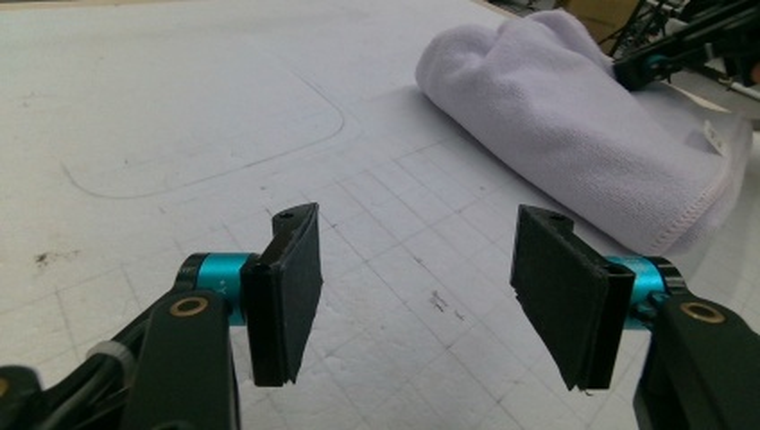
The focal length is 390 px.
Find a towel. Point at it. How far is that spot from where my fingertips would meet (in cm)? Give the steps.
Where the fingertips would meet: pixel (413, 240), depth: about 11.4 cm
Towel: pixel (637, 156), depth: about 19.0 cm
Ahead = object depth - fingertip depth = 19.0 - 11.4 = 7.6 cm
Right of the fingertips: about 11.7 cm
Down from the fingertips: about -3.6 cm
Total distance = sqrt(ahead^2 + right^2 + down^2) = sqrt(7.6^2 + 11.7^2 + (-3.6)^2) = 14.4 cm
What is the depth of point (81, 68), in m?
0.232
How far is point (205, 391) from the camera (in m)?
0.051
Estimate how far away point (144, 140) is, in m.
0.195
